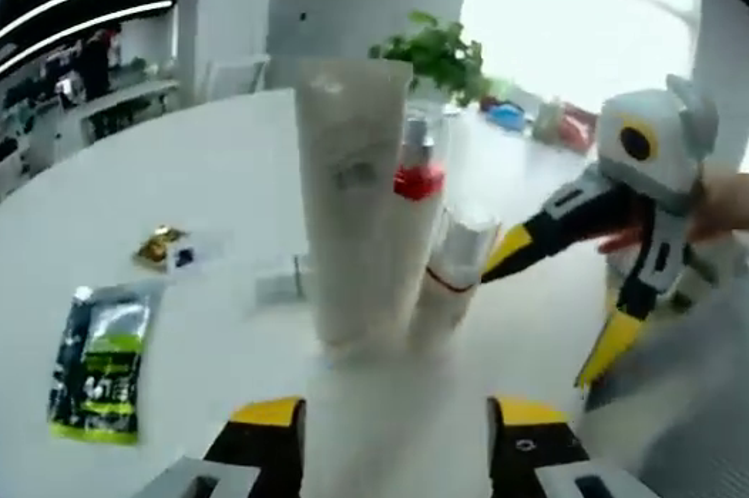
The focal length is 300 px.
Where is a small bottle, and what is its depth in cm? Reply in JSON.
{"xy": [452, 278], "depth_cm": 16.4}
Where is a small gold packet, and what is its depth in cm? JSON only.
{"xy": [151, 255], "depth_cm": 24.6}
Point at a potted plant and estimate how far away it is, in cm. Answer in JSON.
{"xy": [442, 57], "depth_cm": 71.1}
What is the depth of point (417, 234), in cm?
17.8
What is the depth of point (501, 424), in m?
0.082
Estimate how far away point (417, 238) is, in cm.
18.1
